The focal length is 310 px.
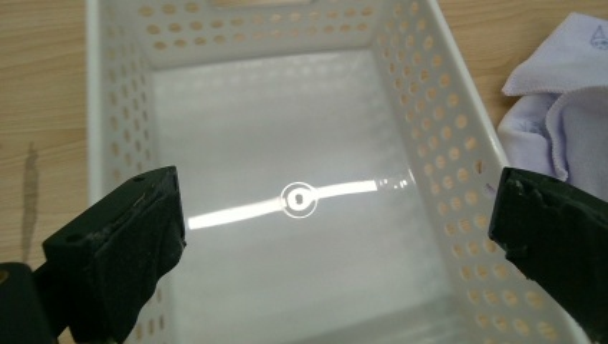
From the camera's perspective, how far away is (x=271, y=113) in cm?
25.4

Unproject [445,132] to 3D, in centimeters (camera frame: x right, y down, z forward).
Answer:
(9.5, -2.7, 21.0)

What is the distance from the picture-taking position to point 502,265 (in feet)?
0.590

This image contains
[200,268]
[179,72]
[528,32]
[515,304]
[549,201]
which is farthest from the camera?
[528,32]

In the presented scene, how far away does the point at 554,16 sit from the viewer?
1.105 ft

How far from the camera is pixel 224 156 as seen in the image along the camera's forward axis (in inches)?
9.33

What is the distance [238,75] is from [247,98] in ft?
0.077

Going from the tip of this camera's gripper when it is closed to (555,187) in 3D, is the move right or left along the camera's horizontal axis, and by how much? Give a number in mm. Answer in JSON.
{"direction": "right", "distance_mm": 50}

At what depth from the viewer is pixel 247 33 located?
24.5 centimetres

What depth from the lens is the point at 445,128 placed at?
8.22 inches

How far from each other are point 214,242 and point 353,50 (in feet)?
0.672

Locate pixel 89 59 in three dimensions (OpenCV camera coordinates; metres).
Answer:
(-0.112, -0.059, 0.161)

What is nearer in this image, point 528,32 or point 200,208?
point 200,208

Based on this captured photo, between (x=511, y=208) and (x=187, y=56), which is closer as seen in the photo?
(x=511, y=208)

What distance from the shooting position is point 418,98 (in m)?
0.232

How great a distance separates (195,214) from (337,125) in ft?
0.428

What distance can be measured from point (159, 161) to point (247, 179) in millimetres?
66

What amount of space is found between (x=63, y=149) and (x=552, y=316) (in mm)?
321

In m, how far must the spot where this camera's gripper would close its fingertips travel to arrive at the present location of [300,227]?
0.119

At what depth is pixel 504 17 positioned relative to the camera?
0.326 meters

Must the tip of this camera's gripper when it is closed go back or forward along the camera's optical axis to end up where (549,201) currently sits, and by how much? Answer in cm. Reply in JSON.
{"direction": "back", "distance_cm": 4.3}

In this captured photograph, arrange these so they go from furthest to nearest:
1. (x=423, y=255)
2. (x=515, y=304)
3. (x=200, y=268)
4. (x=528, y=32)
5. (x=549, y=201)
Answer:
(x=528, y=32), (x=423, y=255), (x=200, y=268), (x=515, y=304), (x=549, y=201)

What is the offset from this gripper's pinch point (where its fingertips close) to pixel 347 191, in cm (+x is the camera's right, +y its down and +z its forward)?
(2.4, 0.7, 12.7)

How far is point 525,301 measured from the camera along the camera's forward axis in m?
0.170

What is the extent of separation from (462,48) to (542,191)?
28.3 centimetres

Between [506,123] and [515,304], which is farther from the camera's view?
[506,123]

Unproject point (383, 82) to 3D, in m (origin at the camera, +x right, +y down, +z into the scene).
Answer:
(0.070, -0.079, 0.275)
